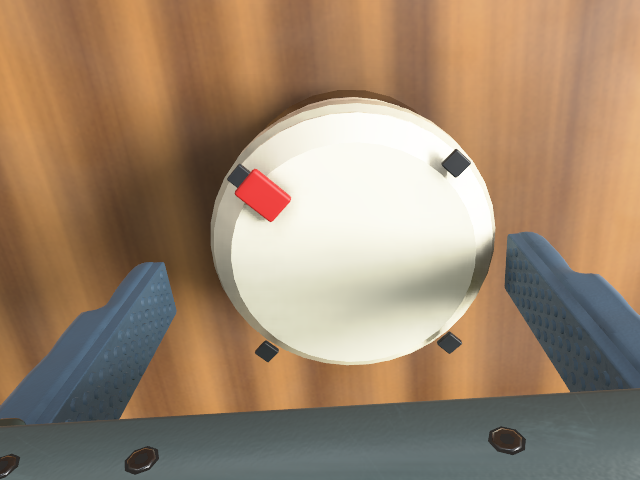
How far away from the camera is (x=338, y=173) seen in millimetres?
142

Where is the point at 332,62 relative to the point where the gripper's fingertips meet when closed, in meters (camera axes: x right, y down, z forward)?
(0.000, -0.079, 0.025)

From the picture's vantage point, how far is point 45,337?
0.245 metres

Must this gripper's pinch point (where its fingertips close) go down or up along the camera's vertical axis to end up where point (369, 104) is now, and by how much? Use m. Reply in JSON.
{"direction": "up", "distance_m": 0.051}

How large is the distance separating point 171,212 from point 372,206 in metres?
0.106

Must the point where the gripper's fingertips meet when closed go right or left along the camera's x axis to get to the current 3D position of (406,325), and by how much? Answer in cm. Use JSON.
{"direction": "right", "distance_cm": 2.4}

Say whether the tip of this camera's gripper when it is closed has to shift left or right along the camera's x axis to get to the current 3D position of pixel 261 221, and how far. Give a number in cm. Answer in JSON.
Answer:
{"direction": "left", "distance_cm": 2.2}

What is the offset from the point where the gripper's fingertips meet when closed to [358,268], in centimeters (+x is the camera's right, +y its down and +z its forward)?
(0.7, -0.2, -0.9)

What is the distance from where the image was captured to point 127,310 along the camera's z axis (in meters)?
0.135

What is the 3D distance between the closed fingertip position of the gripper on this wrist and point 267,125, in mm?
69

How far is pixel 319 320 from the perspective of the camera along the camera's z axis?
163 millimetres

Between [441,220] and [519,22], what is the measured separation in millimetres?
89

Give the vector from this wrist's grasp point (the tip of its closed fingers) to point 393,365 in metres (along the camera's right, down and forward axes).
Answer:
(0.032, 0.051, 0.083)

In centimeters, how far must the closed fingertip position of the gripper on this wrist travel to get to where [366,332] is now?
2.2

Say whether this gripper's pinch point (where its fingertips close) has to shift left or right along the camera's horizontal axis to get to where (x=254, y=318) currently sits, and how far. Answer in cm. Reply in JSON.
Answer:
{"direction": "left", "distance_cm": 2.7}

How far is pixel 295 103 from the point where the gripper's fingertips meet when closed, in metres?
0.074

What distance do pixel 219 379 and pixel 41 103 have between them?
0.150 m

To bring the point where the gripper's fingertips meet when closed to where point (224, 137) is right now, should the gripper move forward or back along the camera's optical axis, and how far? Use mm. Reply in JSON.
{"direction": "forward", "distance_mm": 38}

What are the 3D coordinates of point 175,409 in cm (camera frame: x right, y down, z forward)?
(-7.7, 9.0, 26.2)

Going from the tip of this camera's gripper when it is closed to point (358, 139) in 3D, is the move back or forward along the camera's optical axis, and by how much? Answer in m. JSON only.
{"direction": "back", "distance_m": 0.025}
